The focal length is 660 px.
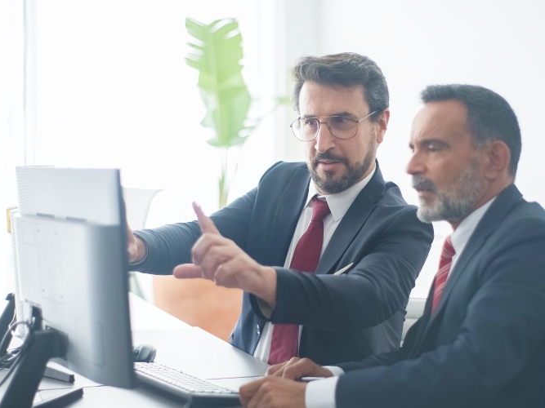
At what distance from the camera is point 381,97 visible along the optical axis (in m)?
1.99

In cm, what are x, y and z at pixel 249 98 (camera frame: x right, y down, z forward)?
(-14, -66, 413)

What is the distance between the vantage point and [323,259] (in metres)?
1.81

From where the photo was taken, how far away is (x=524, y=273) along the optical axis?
44.1 inches

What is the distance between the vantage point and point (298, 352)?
171cm

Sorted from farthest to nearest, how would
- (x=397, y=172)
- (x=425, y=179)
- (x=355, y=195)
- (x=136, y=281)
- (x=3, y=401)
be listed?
(x=397, y=172)
(x=136, y=281)
(x=355, y=195)
(x=425, y=179)
(x=3, y=401)

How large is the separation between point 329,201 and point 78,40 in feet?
10.2

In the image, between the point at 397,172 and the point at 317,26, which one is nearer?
the point at 397,172

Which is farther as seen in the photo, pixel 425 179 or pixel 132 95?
pixel 132 95

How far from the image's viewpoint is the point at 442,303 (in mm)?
1302

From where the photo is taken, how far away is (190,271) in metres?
1.34

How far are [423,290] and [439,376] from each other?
122 inches

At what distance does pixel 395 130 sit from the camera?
4461 mm

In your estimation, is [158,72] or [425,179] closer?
[425,179]

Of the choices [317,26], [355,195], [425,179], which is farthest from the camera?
[317,26]

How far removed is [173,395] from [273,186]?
99 cm

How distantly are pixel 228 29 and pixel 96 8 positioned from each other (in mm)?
1066

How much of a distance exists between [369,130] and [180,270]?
87cm

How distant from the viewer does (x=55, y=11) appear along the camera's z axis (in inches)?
172

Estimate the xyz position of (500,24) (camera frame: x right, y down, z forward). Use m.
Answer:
(1.23, -0.97, 3.48)

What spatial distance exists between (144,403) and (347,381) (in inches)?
16.3

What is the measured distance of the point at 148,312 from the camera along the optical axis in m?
2.15

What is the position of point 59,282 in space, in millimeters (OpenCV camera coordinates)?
(-382, 142, 1201)
